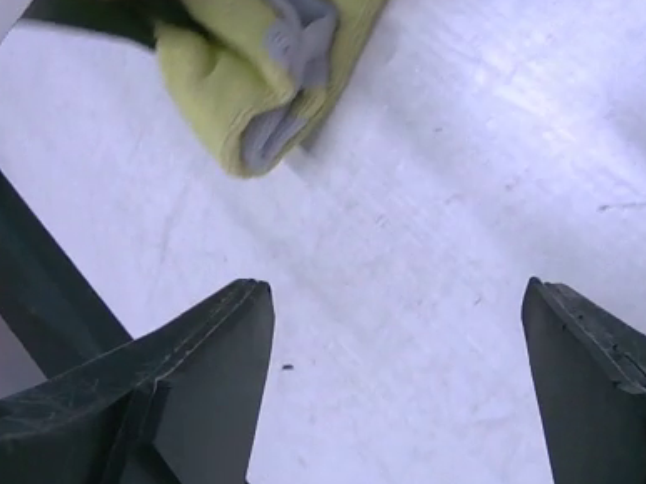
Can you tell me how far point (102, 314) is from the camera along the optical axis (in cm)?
47.2

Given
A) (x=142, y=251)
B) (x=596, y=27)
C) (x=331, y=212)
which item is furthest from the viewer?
(x=142, y=251)

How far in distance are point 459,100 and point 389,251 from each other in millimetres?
76

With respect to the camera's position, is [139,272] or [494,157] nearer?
[494,157]

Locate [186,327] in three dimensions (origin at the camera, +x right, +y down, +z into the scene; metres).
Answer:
(-0.022, 0.014, 0.113)

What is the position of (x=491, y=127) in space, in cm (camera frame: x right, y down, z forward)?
(6.2, -4.2, 23.6)

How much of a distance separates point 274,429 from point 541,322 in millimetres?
276

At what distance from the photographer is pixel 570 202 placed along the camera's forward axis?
225mm

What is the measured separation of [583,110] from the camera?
0.212 m

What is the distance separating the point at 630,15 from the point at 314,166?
0.497ft

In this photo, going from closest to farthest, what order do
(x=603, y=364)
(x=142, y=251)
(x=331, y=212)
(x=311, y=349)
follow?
(x=603, y=364), (x=331, y=212), (x=311, y=349), (x=142, y=251)

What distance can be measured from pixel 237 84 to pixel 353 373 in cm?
15.0

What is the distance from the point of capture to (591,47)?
0.203 metres

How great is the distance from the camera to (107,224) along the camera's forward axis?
0.433 metres

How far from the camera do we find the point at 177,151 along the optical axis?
1.194 feet

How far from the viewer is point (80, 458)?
0.223 feet

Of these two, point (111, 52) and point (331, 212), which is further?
point (111, 52)

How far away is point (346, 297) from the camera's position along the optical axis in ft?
1.027

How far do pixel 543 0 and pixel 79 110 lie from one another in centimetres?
30.2

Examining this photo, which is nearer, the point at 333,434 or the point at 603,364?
the point at 603,364

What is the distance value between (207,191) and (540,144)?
19.0cm

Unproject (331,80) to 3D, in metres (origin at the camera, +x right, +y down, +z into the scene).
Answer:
(0.004, -0.068, 0.276)

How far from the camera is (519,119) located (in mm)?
228
